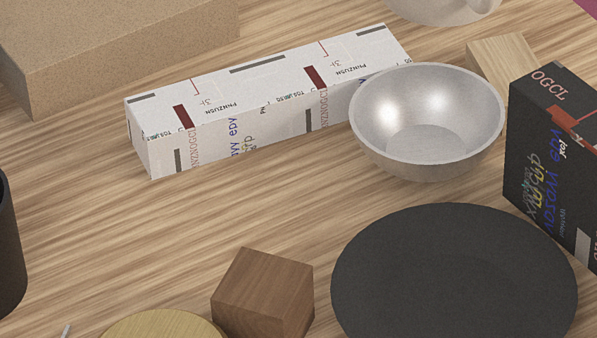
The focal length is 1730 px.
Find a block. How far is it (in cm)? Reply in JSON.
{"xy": [264, 297], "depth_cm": 98.6}
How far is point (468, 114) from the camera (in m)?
1.142
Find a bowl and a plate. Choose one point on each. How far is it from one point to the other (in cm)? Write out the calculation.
Bowl: at (426, 120), depth ~ 115.2 cm
Plate: at (453, 277), depth ~ 104.9 cm
Offset in the image plane ~ 9.8 cm
Depth offset = 115.2 - 104.9 = 10.3 cm
Straight-line distance = sqrt(offset in the image plane**2 + depth offset**2) = sqrt(9.8**2 + 10.3**2) = 14.2 cm
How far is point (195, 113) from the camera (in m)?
1.120
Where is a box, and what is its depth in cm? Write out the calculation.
Position in the image: (256, 101)
Edges: (131, 141), (410, 59)
Span in the image = sqrt((410 - 131)**2 + (141 - 59)**2) = 291 px
Physical span ~ 19.3 cm
Distance from the camera = focal length * physical span / span in the image = 1730 * 19.3 / 291 = 114.7 cm
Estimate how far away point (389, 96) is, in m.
1.147
